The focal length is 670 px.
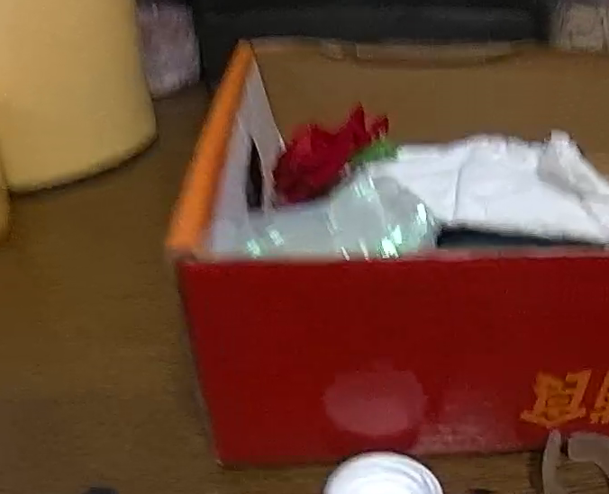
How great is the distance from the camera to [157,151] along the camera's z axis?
417 mm

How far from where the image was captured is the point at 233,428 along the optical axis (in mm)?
176

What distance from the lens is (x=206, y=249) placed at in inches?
6.44

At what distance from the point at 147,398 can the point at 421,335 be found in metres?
0.106

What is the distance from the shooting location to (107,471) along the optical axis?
0.618 feet

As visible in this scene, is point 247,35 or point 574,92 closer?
point 574,92

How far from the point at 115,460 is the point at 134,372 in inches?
1.68

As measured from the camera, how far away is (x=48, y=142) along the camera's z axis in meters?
0.369

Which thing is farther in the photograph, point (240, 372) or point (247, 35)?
point (247, 35)

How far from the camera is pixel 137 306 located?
0.266 metres

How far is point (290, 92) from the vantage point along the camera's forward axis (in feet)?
1.171

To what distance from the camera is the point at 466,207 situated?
22.6 centimetres

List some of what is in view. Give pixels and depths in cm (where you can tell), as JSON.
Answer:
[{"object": "red flower", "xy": [333, 148], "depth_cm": 27.7}, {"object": "red cardboard box", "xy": [563, 359], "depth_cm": 16.1}, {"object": "clear plastic ring", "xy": [590, 485]}]

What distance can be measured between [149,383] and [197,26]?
14.66 inches

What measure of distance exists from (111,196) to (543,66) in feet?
0.824

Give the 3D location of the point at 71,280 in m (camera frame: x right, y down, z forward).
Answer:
(-0.104, 0.013, 0.288)

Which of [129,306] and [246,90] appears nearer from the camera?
[129,306]

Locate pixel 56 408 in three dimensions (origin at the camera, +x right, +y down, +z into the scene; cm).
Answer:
(-8.6, 5.4, 21.5)
